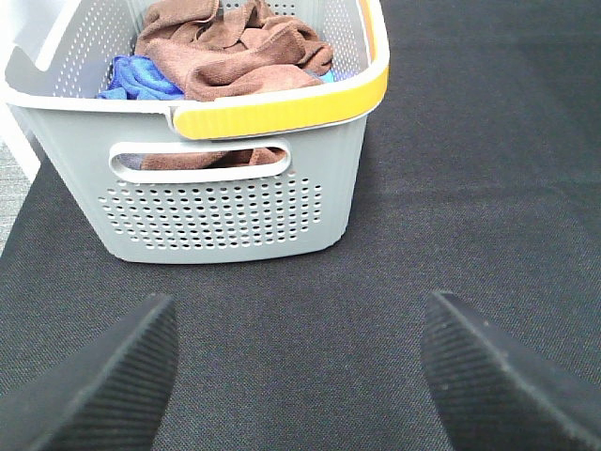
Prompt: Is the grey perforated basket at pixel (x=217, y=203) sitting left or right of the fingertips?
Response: left

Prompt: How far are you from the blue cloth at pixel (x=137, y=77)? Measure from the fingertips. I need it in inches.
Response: around 17.0 in

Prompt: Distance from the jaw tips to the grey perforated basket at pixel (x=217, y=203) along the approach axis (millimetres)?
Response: around 227 mm

